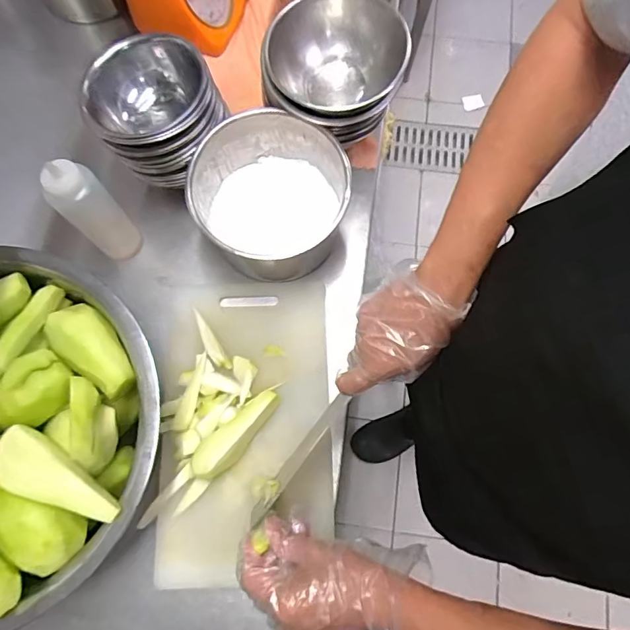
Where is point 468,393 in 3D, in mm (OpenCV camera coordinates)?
(139, 71, 410)

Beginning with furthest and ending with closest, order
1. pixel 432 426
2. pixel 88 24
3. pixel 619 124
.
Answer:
pixel 88 24 > pixel 432 426 > pixel 619 124

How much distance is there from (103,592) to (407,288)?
0.48 meters

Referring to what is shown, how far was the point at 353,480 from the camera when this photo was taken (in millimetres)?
1380

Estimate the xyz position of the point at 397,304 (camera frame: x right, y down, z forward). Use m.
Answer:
(0.078, -0.010, 0.429)

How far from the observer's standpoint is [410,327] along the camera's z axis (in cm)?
42.0

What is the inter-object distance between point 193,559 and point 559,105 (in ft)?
1.92

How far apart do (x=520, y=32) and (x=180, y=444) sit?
2.20m

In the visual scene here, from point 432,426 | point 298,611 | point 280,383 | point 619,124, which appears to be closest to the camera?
point 619,124

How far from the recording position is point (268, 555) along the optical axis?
42.9 cm

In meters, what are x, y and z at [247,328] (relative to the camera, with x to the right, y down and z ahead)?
(-0.091, 0.018, 0.607)

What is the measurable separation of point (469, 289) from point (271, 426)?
1.002ft

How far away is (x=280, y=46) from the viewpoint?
570mm

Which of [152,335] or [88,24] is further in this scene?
[88,24]

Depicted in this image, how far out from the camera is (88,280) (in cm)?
50.6

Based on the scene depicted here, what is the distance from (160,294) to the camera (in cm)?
63.2

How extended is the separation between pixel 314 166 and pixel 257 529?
46.4cm

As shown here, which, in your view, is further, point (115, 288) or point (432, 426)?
point (115, 288)

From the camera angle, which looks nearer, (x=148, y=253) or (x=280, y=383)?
(x=280, y=383)

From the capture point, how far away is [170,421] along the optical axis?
1.871 feet

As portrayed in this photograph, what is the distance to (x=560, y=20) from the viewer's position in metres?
0.36

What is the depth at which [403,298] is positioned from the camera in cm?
42.8

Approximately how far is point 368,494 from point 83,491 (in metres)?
1.08
